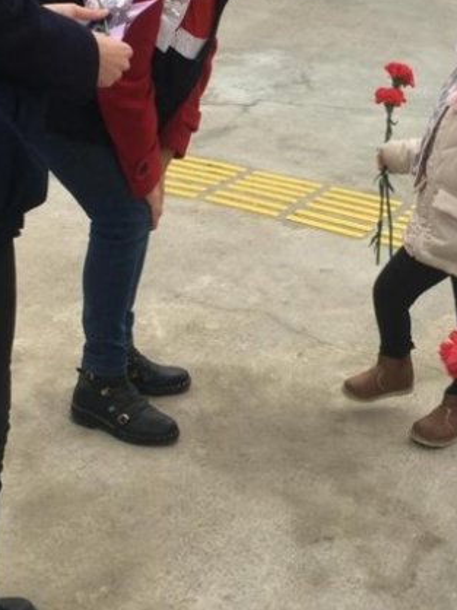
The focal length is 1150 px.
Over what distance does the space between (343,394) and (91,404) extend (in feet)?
2.30

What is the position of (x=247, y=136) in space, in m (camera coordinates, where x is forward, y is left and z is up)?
(5.33, -0.09, 0.78)

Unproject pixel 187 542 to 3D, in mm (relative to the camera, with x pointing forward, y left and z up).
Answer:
(2701, 89, -530)

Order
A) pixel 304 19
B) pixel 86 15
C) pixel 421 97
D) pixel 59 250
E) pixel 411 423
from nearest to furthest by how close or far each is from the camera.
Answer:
pixel 86 15, pixel 411 423, pixel 59 250, pixel 421 97, pixel 304 19

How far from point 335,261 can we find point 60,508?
1566 millimetres

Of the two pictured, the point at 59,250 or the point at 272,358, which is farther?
the point at 59,250

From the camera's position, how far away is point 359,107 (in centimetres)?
577

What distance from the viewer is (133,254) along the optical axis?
293 cm

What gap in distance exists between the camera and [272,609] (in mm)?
2498

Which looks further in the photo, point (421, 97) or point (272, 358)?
point (421, 97)

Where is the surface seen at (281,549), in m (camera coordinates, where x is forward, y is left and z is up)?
(2.68, -0.12, -0.54)

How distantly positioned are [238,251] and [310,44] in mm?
3174

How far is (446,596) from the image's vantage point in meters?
2.54

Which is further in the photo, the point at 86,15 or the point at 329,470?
the point at 329,470

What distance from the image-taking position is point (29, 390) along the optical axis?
329cm

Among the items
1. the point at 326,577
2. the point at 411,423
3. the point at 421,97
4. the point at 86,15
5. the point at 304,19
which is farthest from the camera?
the point at 304,19

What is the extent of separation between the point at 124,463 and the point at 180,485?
17 cm

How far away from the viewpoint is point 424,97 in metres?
5.94

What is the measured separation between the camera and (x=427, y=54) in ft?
22.1

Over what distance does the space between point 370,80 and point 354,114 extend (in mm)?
648

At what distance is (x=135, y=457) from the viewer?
3011 mm

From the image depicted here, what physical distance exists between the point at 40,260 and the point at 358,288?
1.11 metres

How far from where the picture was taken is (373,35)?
712 cm
